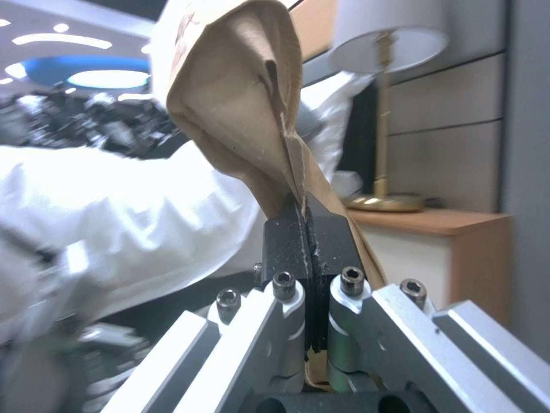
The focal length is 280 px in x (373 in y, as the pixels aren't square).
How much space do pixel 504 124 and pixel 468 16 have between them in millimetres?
242

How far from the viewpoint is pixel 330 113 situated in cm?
95.8

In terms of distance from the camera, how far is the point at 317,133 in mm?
861

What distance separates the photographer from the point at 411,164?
912 mm

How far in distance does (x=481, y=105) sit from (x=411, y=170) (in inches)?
9.13

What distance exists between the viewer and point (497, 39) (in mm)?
700

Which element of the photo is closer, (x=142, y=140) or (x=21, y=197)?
(x=21, y=197)

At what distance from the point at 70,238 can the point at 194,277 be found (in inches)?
9.22

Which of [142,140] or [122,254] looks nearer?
[122,254]

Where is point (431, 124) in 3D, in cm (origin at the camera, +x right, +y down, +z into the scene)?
(48.3, -18.8, 85.2)

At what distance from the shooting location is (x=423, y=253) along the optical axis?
0.573m

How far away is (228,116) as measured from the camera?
0.134 metres

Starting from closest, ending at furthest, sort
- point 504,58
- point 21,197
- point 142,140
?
point 21,197, point 504,58, point 142,140

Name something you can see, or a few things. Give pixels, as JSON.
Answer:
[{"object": "paper", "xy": [240, 97]}]

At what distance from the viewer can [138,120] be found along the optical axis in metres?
1.094

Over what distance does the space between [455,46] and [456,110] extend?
0.448 ft

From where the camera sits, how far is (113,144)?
2.970 feet

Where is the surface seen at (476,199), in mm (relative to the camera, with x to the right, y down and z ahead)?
(556, -13, 758)
